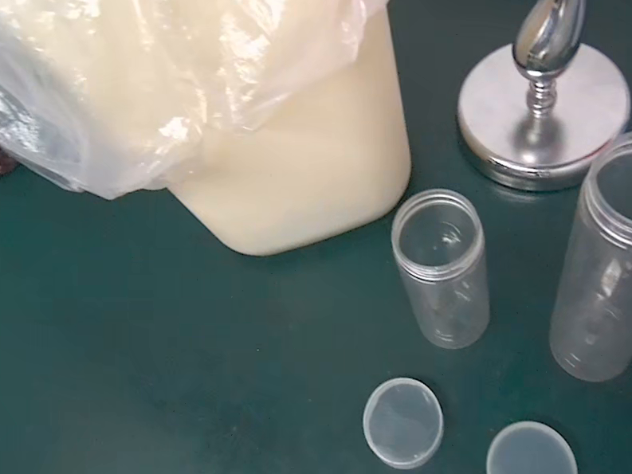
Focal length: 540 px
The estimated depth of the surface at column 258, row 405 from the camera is 16.3 in.
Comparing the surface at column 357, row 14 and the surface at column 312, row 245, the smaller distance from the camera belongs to the surface at column 357, row 14.
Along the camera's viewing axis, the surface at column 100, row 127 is 11.3 in out.
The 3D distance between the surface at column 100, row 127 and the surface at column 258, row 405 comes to 8.8 in.
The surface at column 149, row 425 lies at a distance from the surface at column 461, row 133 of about 13.5 in.
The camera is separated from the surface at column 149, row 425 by 17.0 in.
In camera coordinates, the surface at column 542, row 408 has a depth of 13.8 in.
